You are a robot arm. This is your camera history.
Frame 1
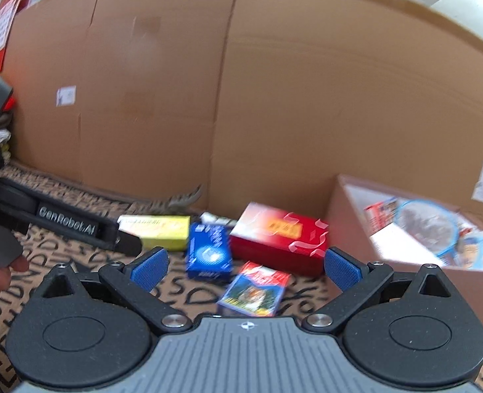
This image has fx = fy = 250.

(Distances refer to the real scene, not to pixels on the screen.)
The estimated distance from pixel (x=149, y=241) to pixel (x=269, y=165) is twenty-four centimetres.
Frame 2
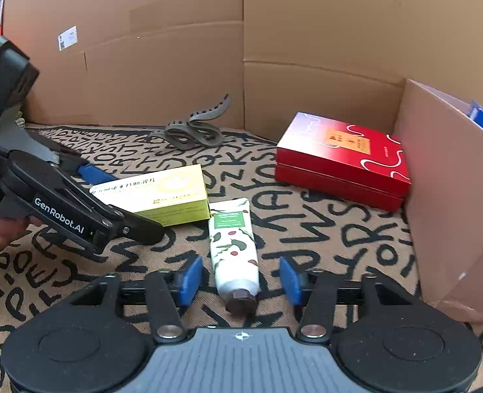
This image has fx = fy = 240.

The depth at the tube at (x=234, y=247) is fourteen centimetres.
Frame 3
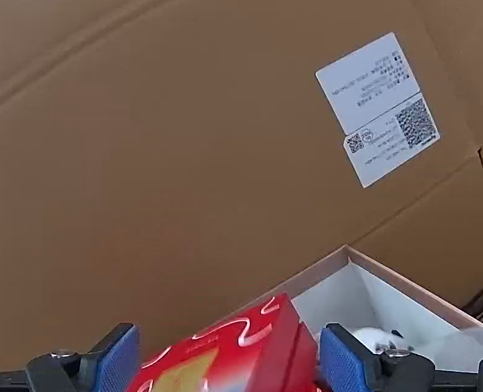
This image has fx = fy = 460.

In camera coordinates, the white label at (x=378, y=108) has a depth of thirty-two centimetres.
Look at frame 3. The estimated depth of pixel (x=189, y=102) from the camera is twenty-nine centimetres.
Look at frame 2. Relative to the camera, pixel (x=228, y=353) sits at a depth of five centimetres.
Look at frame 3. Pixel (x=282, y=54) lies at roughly thirty centimetres from the camera.
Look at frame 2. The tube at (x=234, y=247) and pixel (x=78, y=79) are fifty-two centimetres apart.
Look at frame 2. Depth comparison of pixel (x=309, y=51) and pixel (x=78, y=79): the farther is pixel (x=78, y=79).
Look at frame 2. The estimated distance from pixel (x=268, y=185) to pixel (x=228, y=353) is twenty-one centimetres.
